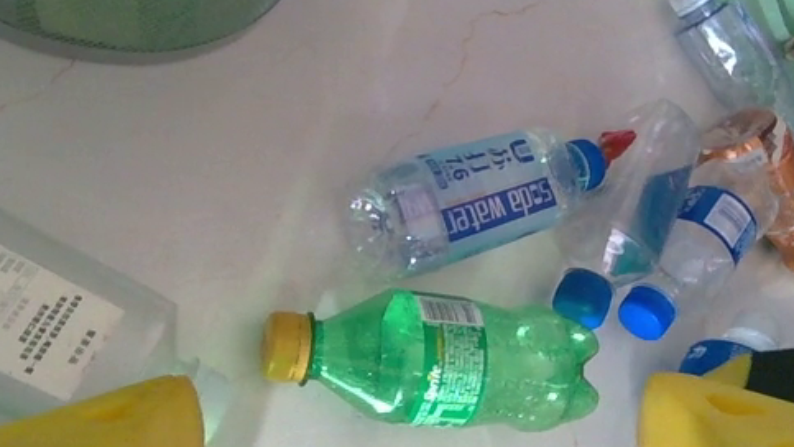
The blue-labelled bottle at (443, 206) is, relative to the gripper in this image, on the right.
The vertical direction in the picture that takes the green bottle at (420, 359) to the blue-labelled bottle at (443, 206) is up.
